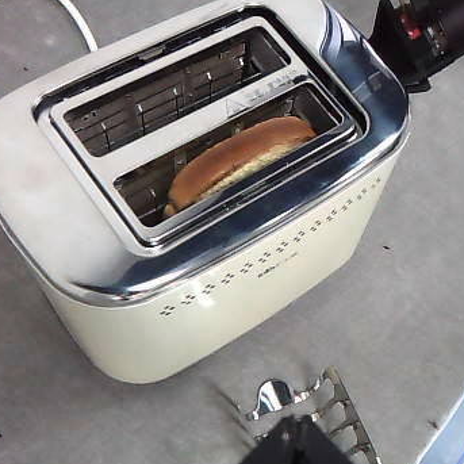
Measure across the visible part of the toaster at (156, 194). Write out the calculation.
True size ≈ 24.9 cm
Edges: (33, 270), (378, 59)
Size in pixels = √((378 − 33)² + (270 − 59)²) = 404 px
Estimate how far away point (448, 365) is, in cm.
51.8
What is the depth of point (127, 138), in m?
0.399
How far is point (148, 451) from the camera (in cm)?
45.8
